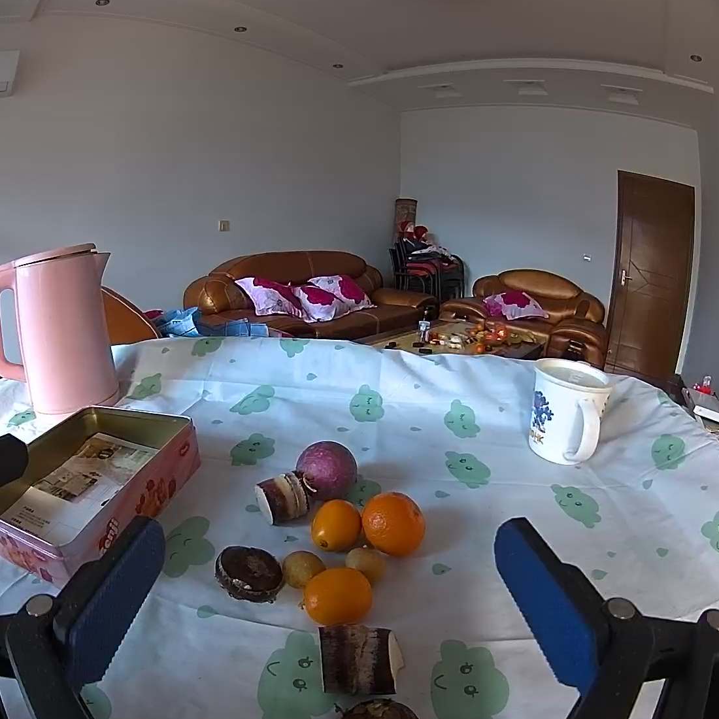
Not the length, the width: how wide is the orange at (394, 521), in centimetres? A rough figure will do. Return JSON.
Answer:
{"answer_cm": 4}
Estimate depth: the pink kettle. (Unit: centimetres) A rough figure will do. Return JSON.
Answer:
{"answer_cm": 45}
